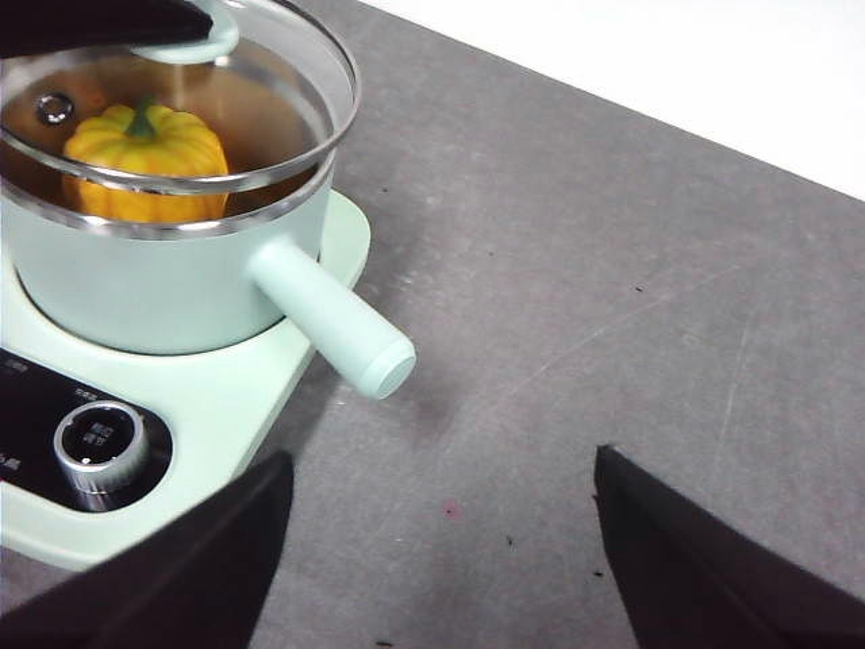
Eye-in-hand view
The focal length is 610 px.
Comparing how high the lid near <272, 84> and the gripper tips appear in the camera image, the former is higher.
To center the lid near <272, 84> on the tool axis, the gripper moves 9.1 cm to the left and 7.2 cm up.
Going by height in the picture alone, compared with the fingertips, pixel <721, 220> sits higher.
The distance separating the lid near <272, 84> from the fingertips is 27.1 cm.
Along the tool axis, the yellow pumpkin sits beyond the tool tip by 22.3 cm.
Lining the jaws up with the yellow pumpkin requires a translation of 14.5 cm to the left and 4.5 cm up.
